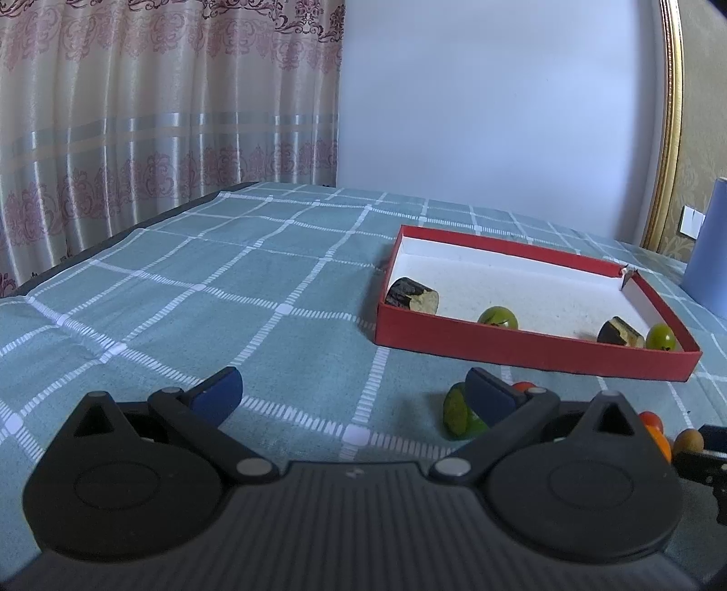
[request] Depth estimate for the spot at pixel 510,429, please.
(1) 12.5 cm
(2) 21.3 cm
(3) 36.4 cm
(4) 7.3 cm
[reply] 4
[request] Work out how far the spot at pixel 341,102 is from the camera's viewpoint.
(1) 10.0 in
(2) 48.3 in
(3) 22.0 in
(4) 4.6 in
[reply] 2
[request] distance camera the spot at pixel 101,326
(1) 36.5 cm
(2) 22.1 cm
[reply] 2
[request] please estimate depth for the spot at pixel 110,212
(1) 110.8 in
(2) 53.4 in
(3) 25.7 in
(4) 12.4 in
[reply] 3
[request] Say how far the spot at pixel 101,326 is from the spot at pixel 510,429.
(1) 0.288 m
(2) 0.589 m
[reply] 1
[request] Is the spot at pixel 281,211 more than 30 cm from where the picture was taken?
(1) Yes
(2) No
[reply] 1
